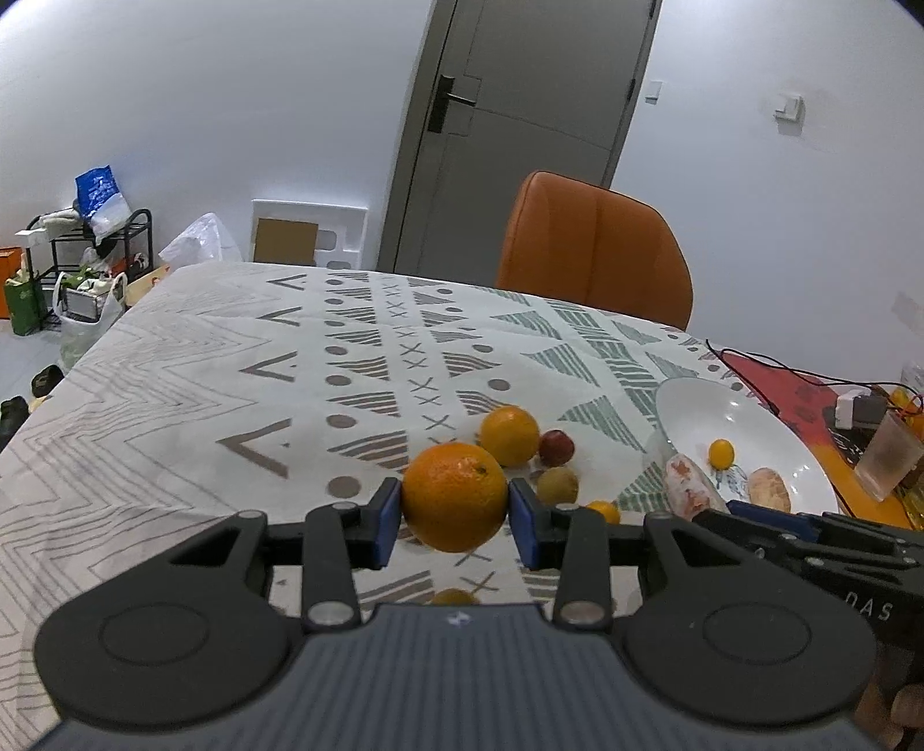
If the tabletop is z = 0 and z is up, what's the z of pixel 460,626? ~12.2 cm
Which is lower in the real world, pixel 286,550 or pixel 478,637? pixel 286,550
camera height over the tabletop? ~18.2 cm
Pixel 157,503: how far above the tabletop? ~0.0 cm
